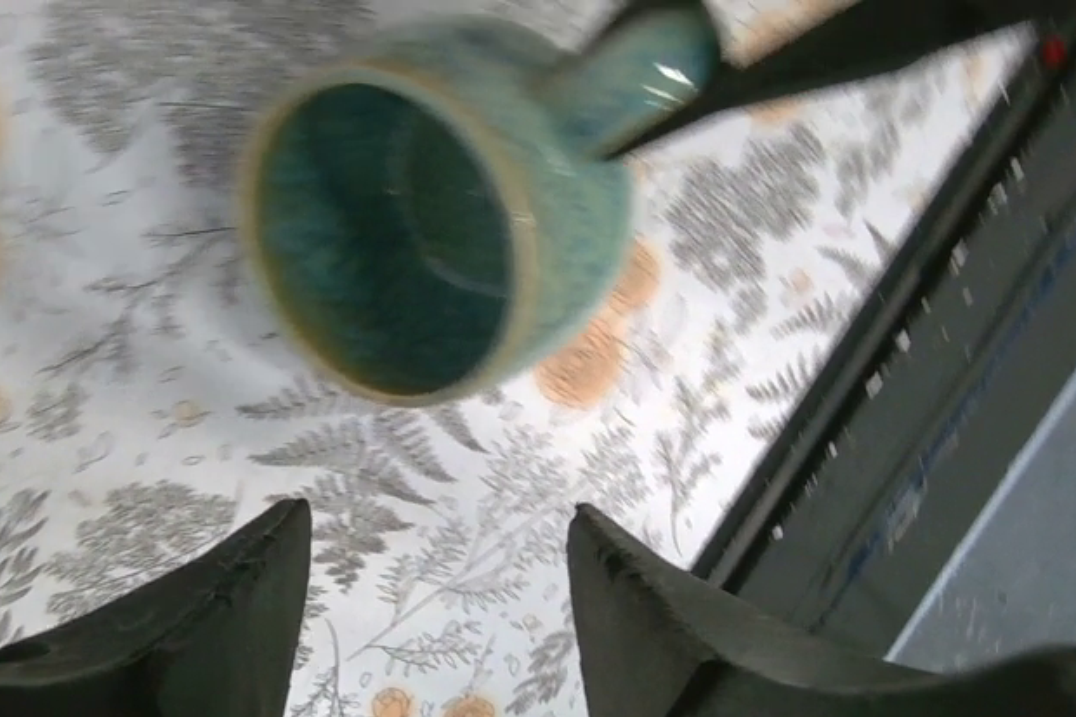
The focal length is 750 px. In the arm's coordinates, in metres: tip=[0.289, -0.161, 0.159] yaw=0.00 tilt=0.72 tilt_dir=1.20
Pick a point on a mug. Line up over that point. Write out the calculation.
Mug: at (434, 191)
Where the gripper would land: (324, 394)
Gap right in the image ≈ 0.027 m
Gap up in the image ≈ 0.071 m
Image right, in the arm's axes = (cos(yaw), sin(yaw)) = (cos(0.00), sin(0.00)) = (1.000, 0.000)
Image up, in the arm's axes = (-sin(yaw), cos(yaw)) = (0.000, 1.000)
Move = gap right × image right + gap up × image up = 0.027 × (1.000, 0.000) + 0.071 × (0.000, 1.000) = (0.027, 0.071) m
Target = tip + move = (0.289, -0.161) + (0.027, 0.071) = (0.316, -0.090) m
Distance to move = √(0.027² + 0.071²) = 0.076 m
Lined up before the move (within 0.02 m)? 0.076 ≥ 0.02, so no
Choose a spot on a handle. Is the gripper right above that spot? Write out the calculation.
Handle: at (649, 61)
Where the gripper would land: (324, 394)
Gap right in the image ≈ 0.052 m
Gap up in the image ≈ 0.093 m
Image right, in the arm's axes = (cos(yaw), sin(yaw)) = (cos(0.00), sin(0.00)) = (1.000, 0.000)
Image up, in the arm's axes = (-sin(yaw), cos(yaw)) = (0.000, 1.000)
Move = gap right × image right + gap up × image up = 0.052 × (1.000, 0.000) + 0.093 × (0.000, 1.000) = (0.052, 0.093) m
Target = tip + move = (0.289, -0.161) + (0.052, 0.093) = (0.341, -0.068) m
Distance to move = √(0.052² + 0.093²) = 0.107 m
Lined up (within 0.02 m)? 0.107 ≥ 0.02, so no
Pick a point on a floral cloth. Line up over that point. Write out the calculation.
Floral cloth: at (16, 403)
Where the gripper would land: (324, 394)
Gap right in the image ≈ -0.107 m
Gap up in the image ≈ 0.002 m
Image right, in the arm's axes = (cos(yaw), sin(yaw)) = (cos(0.00), sin(0.00)) = (1.000, 0.000)
Image up, in the arm's axes = (-sin(yaw), cos(yaw)) = (0.000, 1.000)
Move = gap right × image right + gap up × image up = -0.107 × (1.000, 0.000) + 0.002 × (0.000, 1.000) = (-0.107, 0.002) m
Target = tip + move = (0.289, -0.161) + (-0.107, 0.002) = (0.182, -0.159) m
Distance to move = √((-0.107)² + 0.002²) = 0.107 m
Lined up before the move (within 0.02 m)? 0.107 ≥ 0.02, so no
